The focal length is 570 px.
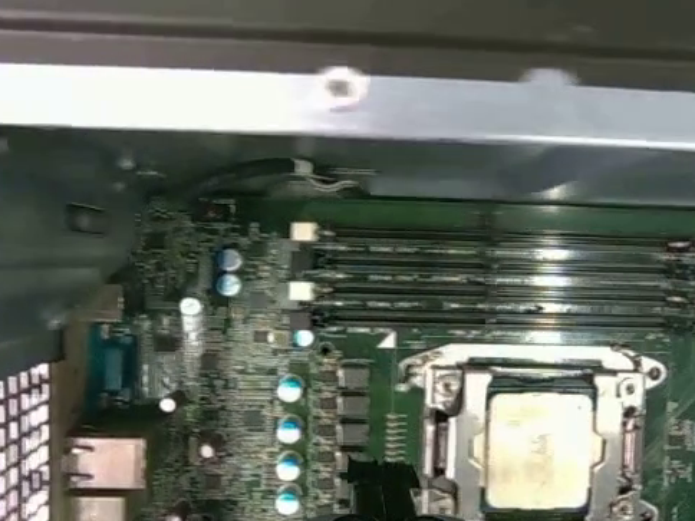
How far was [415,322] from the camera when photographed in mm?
215

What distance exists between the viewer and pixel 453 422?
21.1 cm

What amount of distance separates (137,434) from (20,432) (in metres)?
0.04

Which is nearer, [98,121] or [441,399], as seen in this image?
[98,121]

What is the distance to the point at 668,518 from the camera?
221 mm

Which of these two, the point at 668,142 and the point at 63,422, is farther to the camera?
the point at 63,422

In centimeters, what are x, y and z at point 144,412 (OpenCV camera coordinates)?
(-7.3, 5.5, 20.3)

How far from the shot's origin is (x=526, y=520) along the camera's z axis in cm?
21.1

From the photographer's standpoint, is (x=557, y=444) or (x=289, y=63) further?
(x=557, y=444)

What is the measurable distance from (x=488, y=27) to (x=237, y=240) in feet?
0.53

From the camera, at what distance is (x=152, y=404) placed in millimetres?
209

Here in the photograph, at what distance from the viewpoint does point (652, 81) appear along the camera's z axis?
0.212 feet

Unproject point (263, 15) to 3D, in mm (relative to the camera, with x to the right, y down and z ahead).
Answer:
(-9, -26, 61)

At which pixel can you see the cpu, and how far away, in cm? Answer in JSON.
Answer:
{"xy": [542, 452], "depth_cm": 21.1}

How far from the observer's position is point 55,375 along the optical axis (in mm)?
175

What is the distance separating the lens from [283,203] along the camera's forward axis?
213 mm

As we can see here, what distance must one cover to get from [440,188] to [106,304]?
4.71 inches

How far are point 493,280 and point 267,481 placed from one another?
11.4 cm
